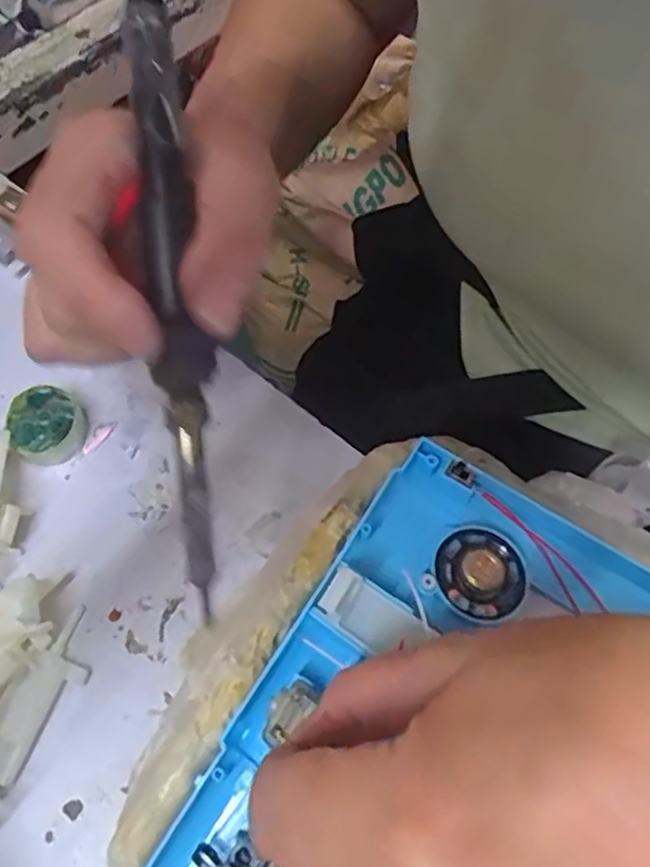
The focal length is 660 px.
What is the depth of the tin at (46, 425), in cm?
29.4
